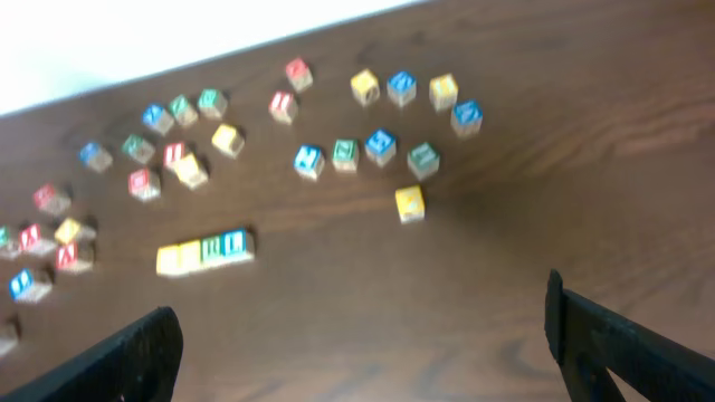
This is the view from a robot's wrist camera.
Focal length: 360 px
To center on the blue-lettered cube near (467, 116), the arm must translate right.
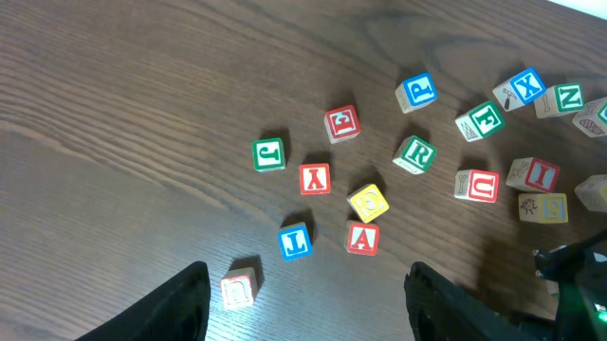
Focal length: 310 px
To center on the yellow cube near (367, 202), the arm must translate right.
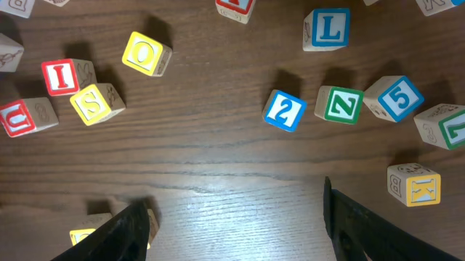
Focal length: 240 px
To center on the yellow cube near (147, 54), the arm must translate left.
